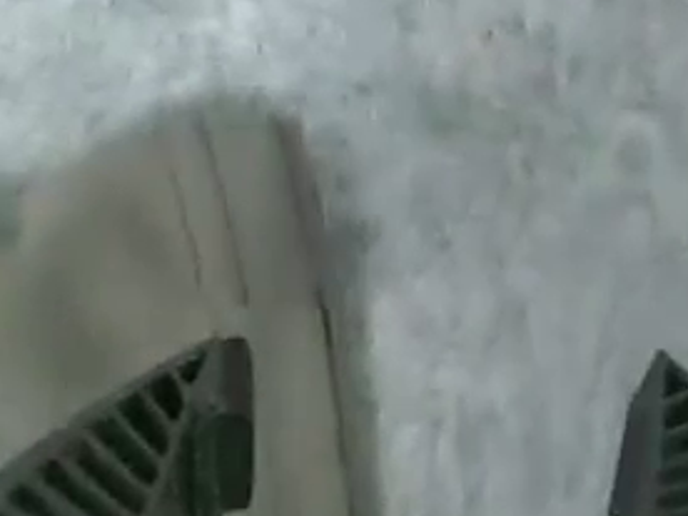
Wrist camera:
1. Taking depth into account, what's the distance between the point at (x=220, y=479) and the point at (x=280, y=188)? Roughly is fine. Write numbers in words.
seven centimetres
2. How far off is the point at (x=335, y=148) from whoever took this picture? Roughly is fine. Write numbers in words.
nineteen centimetres
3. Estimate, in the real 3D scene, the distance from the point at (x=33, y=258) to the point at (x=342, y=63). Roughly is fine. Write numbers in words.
six centimetres
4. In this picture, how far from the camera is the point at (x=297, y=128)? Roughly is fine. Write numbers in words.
nineteen centimetres
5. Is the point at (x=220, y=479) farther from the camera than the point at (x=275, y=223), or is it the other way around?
the point at (x=275, y=223)
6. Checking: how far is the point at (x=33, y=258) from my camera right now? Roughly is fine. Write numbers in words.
eighteen centimetres
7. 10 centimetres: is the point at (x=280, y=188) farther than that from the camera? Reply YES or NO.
YES
